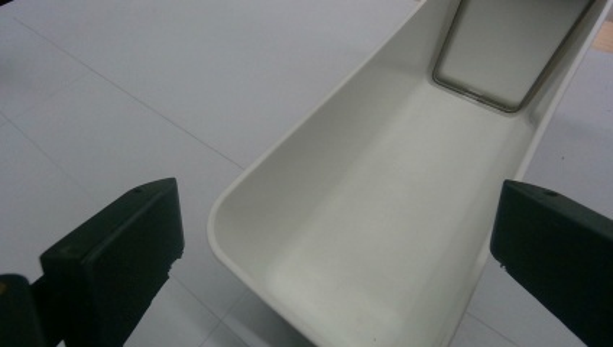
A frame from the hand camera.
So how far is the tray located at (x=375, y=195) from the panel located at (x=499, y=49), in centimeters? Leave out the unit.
15.5
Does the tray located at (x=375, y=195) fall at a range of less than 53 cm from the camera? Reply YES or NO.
YES
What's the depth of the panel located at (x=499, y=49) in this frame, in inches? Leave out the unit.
9.8
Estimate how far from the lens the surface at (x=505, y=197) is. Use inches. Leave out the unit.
3.4
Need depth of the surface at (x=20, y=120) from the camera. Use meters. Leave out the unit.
0.311
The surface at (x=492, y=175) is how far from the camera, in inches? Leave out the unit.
9.4
